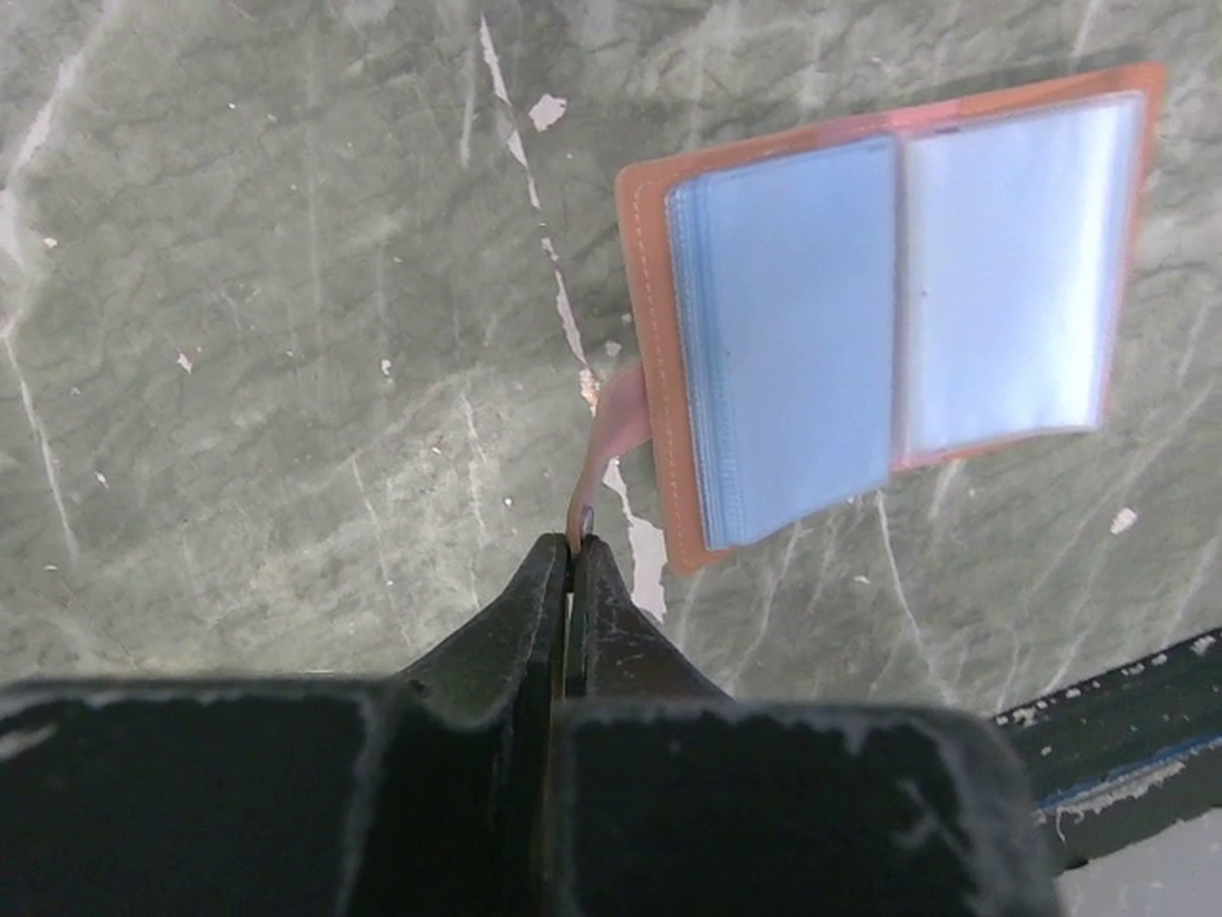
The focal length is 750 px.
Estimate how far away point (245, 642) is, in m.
0.213
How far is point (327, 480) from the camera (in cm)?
19.9
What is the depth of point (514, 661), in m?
0.084
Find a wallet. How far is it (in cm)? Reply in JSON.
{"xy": [875, 295], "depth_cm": 20.0}
